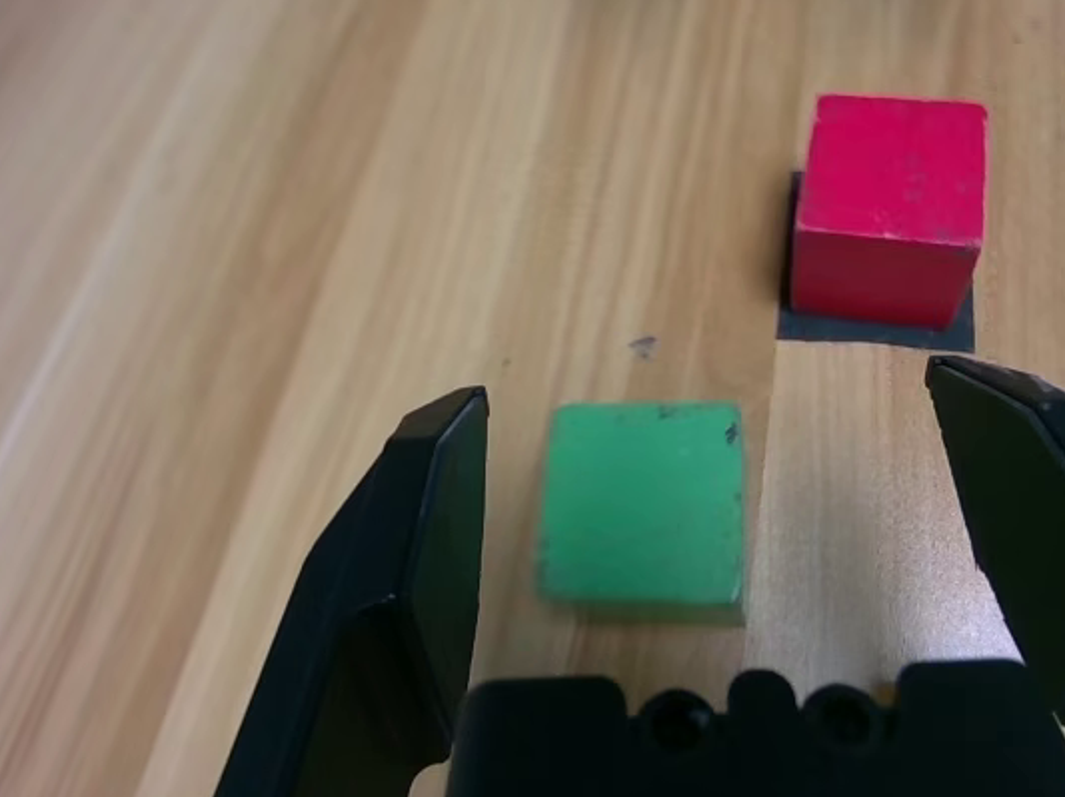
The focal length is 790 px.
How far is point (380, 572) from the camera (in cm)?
7.7
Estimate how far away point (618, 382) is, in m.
0.210
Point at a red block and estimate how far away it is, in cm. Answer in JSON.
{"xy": [886, 244], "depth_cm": 17.1}
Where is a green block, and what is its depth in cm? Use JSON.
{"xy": [642, 498], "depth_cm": 15.2}
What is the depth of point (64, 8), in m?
0.295
